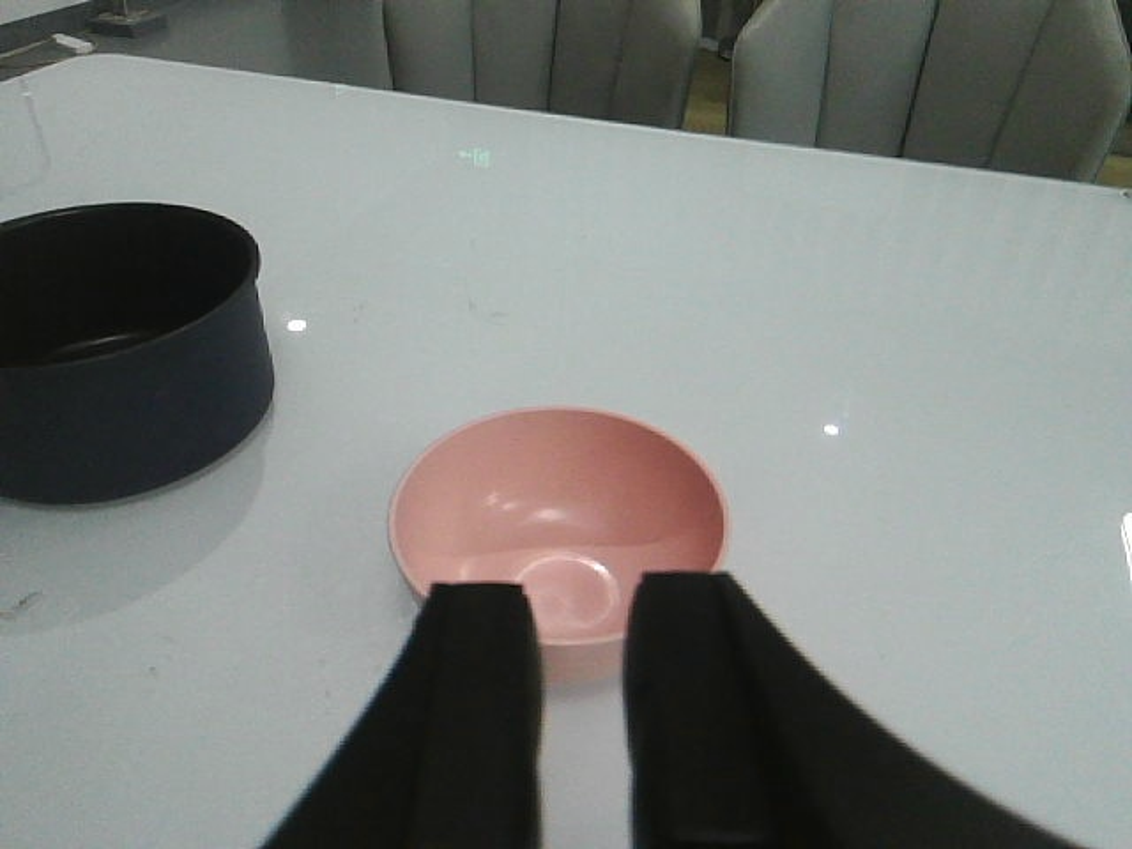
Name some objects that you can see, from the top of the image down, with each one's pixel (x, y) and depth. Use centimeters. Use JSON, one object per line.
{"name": "gray chair", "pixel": [621, 61], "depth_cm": 127.4}
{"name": "gray chair", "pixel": [1037, 87], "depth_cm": 108.2}
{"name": "black pot", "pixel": [135, 356], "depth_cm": 38.1}
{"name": "pink bowl", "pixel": [572, 506], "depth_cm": 40.3}

